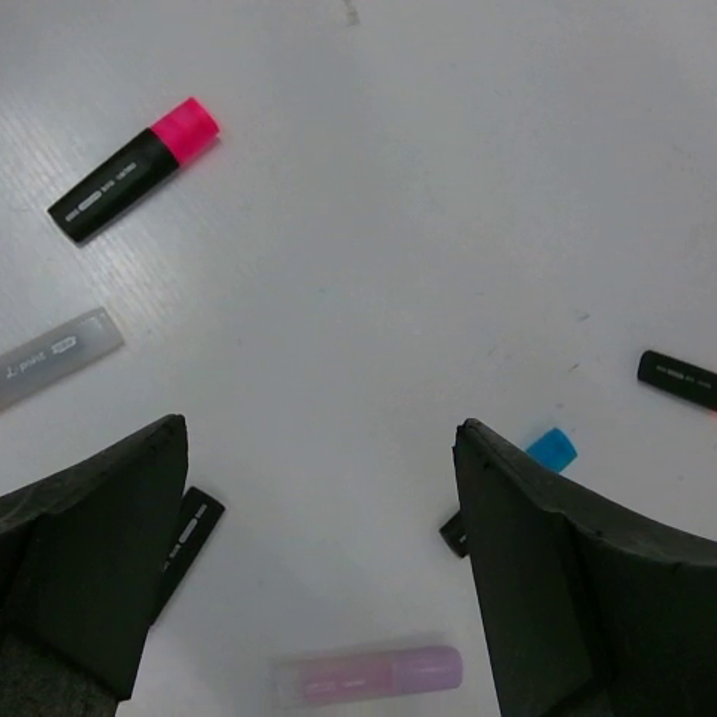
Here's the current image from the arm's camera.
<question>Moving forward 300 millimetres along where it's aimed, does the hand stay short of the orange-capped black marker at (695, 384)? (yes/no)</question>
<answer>No</answer>
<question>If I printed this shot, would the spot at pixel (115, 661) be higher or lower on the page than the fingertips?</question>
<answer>In the shot, the spot at pixel (115, 661) appears lower than the fingertips.</answer>
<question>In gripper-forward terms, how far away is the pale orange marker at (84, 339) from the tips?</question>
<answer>13.0 centimetres along the approach axis.</answer>
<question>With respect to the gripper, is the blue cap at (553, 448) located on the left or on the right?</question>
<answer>The blue cap at (553, 448)? right.</answer>
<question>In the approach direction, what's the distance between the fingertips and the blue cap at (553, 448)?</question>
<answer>Estimated 12.0 centimetres.</answer>
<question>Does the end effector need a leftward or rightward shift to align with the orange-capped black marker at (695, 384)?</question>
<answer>Pretty sure it's right.</answer>
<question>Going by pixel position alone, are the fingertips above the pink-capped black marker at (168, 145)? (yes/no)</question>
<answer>No.</answer>
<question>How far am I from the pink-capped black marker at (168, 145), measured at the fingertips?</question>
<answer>roughly 24.2 centimetres</answer>
